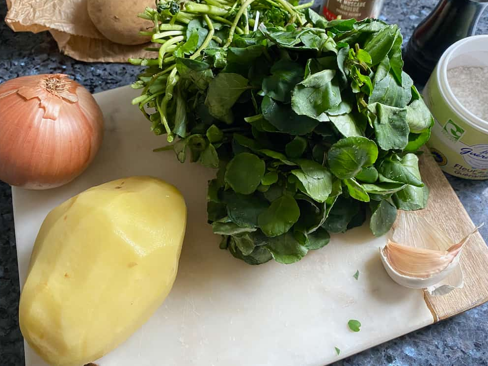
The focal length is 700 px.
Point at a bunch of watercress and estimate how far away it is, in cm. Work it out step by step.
Pixel: (285, 116)
Edge pixels: (147, 10), (418, 209)
Size in the image = √((418 - 147)² + (209 - 10)²) = 336 px
Actual size ≈ 18.2 cm
Distance = focal length × actual size / size in the image = 700 × 18.2 / 336 = 37.9 cm
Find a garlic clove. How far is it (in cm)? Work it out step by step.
Pixel: (423, 256)
Edge pixels: (391, 237), (463, 280)
Size in the image = √((463 - 391)² + (280 - 237)²) = 84 px
Actual size ≈ 4.8 cm
Distance = focal length × actual size / size in the image = 700 × 4.8 / 84 = 40.0 cm
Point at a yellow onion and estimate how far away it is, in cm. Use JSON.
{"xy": [37, 130], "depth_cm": 40.2}
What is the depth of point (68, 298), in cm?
35.9
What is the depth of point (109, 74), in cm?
50.3
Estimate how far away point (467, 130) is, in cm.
41.6
